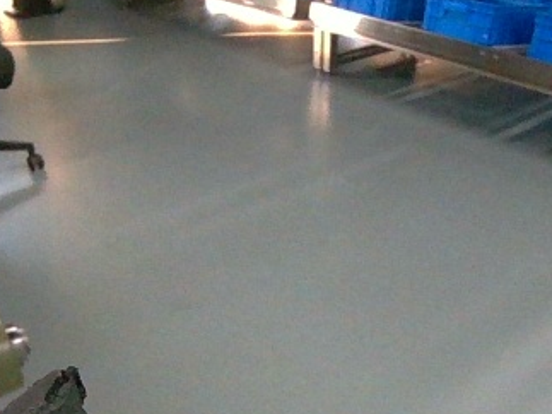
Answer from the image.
distance camera the point at (452, 35)
That's 263 centimeters.
How far is the point at (494, 38) from me, looking through this camera?
The camera is 253 centimeters from the point at (494, 38).
Say which is nearer to the lens: the point at (551, 41) or the point at (325, 0).
The point at (551, 41) is closest.
For the log: distance between the point at (452, 35) and the point at (551, 41)?
Around 38 centimeters, point to point.
How far is the point at (494, 38) to the point at (325, 0)?
About 90 centimeters apart.
